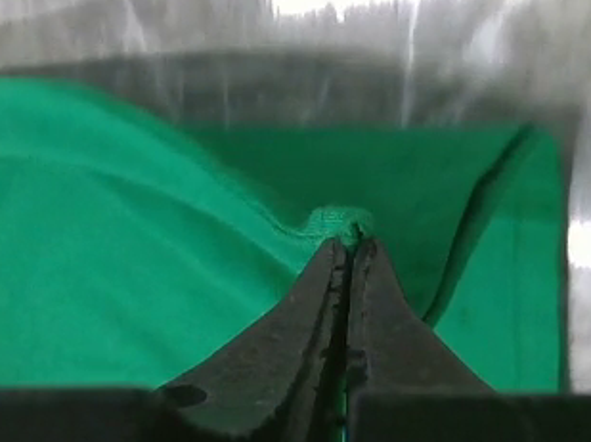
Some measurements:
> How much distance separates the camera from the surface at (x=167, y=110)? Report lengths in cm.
31.8 centimetres
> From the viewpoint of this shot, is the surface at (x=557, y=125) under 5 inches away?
no
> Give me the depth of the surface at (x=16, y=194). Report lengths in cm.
39.7 centimetres
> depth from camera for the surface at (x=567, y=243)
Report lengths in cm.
23.5 centimetres
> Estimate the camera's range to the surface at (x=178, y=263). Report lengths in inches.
13.4 inches
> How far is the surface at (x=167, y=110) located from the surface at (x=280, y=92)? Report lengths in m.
0.060 metres
